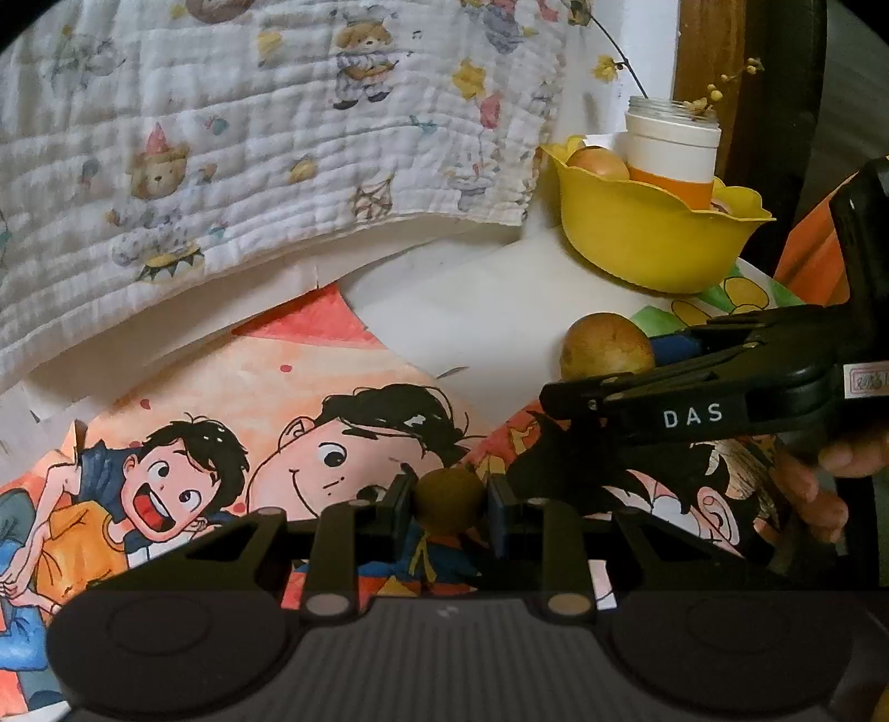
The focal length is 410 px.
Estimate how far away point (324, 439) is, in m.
0.205
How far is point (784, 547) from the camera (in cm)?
13.8
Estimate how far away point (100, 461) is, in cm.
17.4
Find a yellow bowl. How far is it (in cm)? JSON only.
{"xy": [650, 239], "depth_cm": 26.8}
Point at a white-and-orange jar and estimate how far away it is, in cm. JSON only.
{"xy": [672, 150], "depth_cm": 24.4}
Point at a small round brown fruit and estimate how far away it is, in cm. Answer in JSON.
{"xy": [448, 499], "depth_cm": 14.6}
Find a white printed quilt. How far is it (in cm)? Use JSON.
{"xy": [249, 139], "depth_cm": 15.8}
